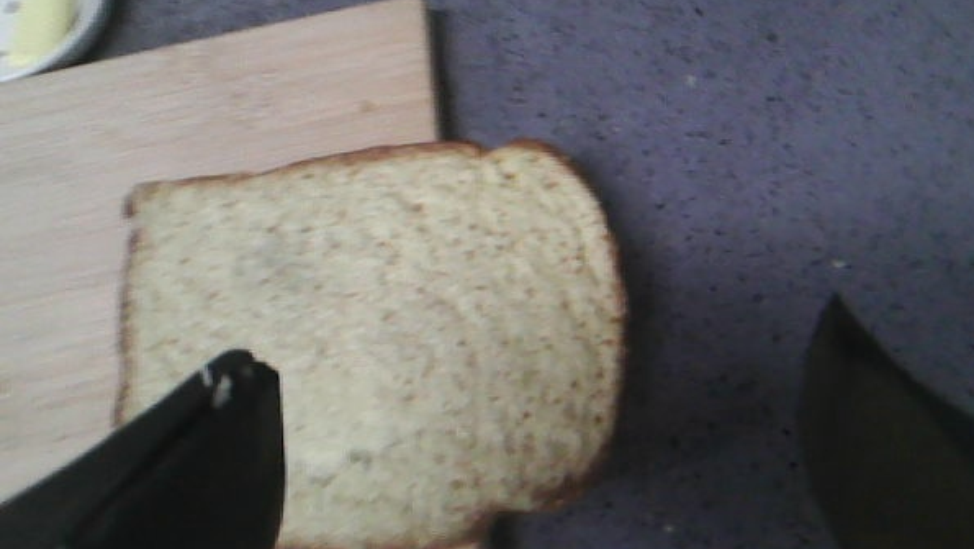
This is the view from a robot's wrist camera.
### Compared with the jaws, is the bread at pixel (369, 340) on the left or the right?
Confirmed: left.

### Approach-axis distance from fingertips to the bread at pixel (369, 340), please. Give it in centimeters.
Roughly 9.8 cm ahead of the tips.

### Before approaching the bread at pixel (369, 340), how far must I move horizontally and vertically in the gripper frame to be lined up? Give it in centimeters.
Move the gripper 4.6 cm left and 5.0 cm down.

